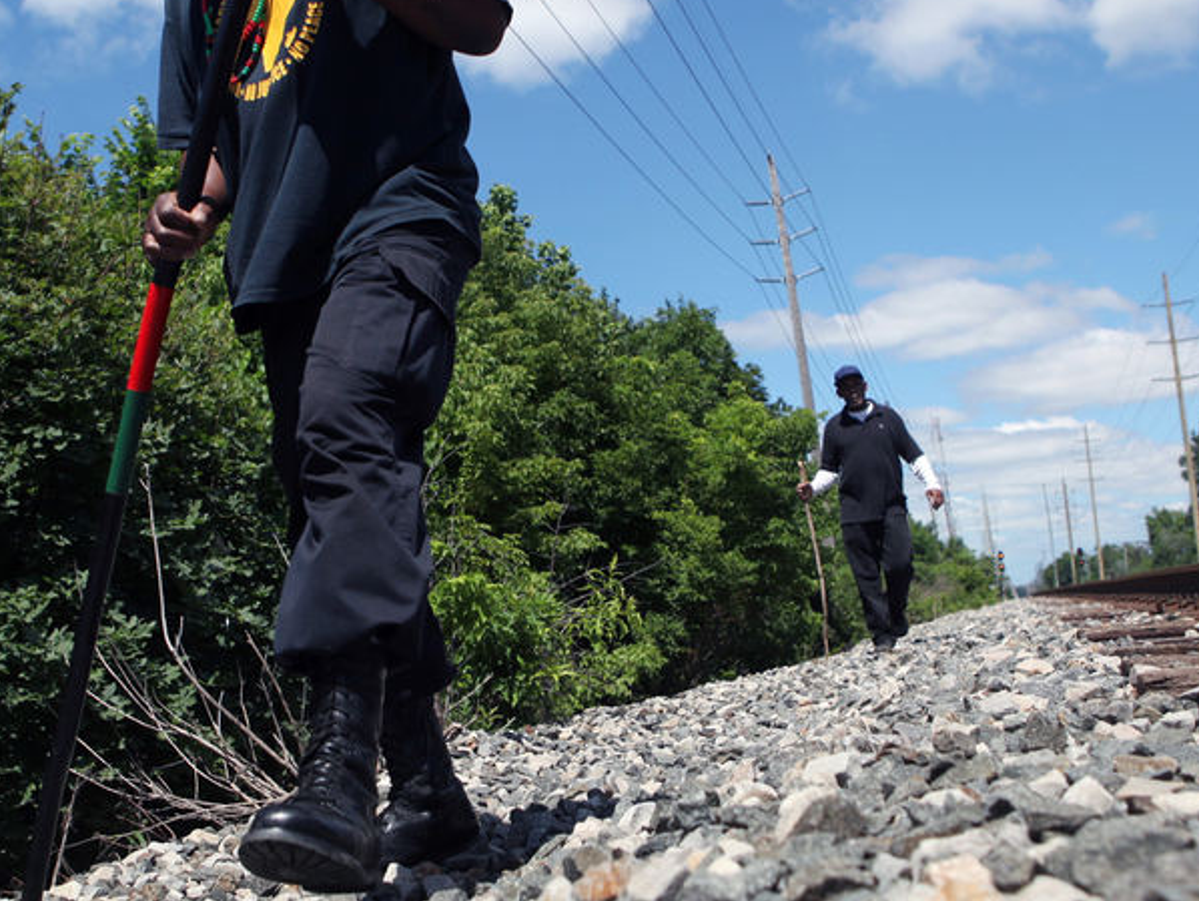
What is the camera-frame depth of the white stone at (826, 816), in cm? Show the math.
Edges: (776, 821), (867, 820)
Real size across the line of sight: about 15.2 cm
Size in the image = sqrt((867 - 776)^2 + (821 - 820)^2) = 91 px
Focal length: about 1290 px
Distance from the camera = focal length * real size / size in the image = 1290 * 15.2 / 91 = 215.5 cm
